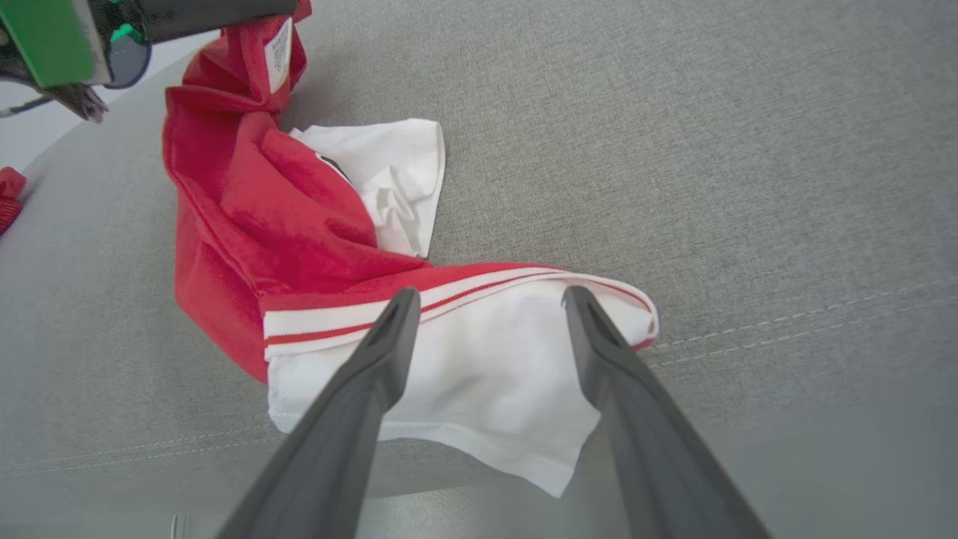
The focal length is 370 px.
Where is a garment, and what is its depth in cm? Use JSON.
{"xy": [290, 279], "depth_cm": 14.9}
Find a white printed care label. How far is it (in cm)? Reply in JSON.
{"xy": [278, 51], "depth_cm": 19.4}
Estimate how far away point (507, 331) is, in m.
0.14
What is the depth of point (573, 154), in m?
0.17
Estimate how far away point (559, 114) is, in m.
0.18
